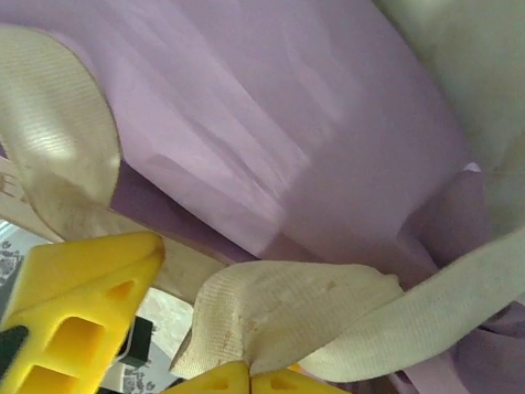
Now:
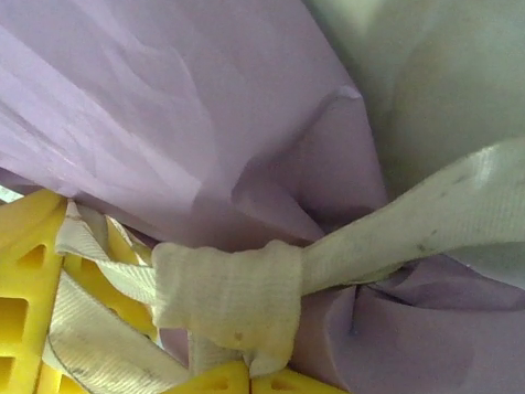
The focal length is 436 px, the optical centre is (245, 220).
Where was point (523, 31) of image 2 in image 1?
out of view
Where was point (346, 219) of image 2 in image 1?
[462, 251]
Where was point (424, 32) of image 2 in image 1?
out of view
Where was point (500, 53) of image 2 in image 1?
out of view
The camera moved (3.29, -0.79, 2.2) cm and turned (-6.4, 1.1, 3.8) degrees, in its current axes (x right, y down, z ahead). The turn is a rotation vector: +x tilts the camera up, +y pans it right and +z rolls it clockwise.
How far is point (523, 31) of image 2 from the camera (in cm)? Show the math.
Match in image 1: out of view, so can't triangulate
Estimated depth ~ 6.4 cm
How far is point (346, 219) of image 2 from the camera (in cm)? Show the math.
Match in image 1: (462, 251)
Lens distortion: small
Without the rotation = (462, 251) rotated by (6.4, -1.1, -3.8) degrees = (452, 188)
Parallax in x = 452 - 346 = 106 px
Pixels from centre = 452 - 245 = 207 px
Depth = (focal length * move right - pixels from centre * move ahead) / parallax = (436 * 3.29 - 207 * 2.2) / 106 = (1434.44 - 455.4) / 106 = 979.04 / 106 = 9.2 cm
